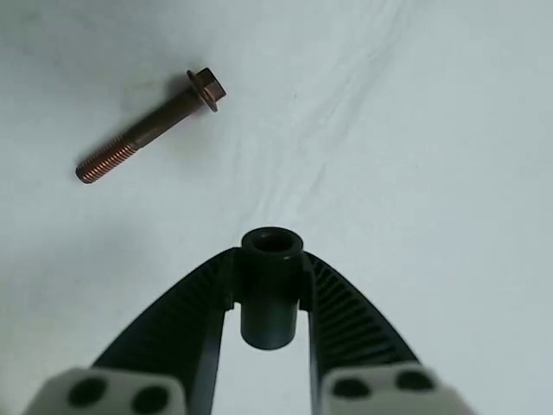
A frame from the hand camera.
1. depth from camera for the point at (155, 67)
roughly 16.7 cm
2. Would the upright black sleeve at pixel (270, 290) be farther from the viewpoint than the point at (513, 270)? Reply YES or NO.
NO
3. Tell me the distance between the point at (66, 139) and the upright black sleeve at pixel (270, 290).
roughly 11.2 cm
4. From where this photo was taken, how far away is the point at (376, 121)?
roughly 19.2 cm
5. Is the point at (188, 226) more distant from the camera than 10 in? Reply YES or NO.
NO
